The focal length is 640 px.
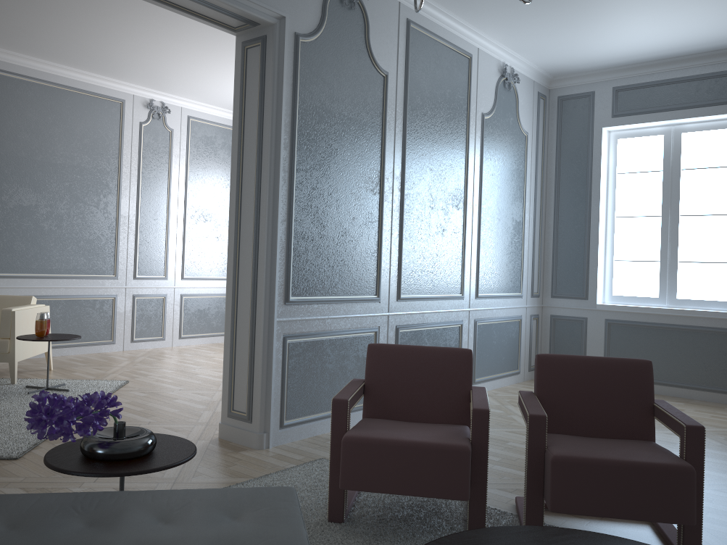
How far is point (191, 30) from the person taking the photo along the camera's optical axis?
496cm

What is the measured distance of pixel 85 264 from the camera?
6.30m

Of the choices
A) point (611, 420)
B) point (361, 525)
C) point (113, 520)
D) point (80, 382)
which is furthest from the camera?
point (80, 382)

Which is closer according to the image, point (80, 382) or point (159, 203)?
point (80, 382)

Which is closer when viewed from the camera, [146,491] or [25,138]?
[146,491]

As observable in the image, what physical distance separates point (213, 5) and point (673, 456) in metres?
2.74

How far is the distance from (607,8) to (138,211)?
4.81m

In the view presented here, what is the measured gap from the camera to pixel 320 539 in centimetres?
222

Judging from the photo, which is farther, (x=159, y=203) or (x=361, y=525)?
(x=159, y=203)

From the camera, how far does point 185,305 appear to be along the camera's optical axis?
7.22m

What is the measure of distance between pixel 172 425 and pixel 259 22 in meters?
2.28

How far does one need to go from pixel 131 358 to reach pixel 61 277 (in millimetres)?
1014

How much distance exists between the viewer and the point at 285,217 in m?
3.37

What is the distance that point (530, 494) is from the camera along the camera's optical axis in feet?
7.31

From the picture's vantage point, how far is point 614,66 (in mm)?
5455

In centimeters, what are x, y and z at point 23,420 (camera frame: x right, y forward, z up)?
(-193, 365, -84)

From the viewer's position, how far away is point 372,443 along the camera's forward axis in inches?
87.7

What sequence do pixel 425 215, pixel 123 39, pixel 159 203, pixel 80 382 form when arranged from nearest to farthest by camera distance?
pixel 425 215 < pixel 80 382 < pixel 123 39 < pixel 159 203

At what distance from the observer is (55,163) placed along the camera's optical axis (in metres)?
6.04

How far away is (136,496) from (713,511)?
2.32 metres

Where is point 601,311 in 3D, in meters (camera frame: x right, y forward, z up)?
(2.07, 5.60, -0.34)

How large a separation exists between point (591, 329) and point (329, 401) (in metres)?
2.95

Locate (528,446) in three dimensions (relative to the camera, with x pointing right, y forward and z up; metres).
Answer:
(0.57, 2.23, -0.60)
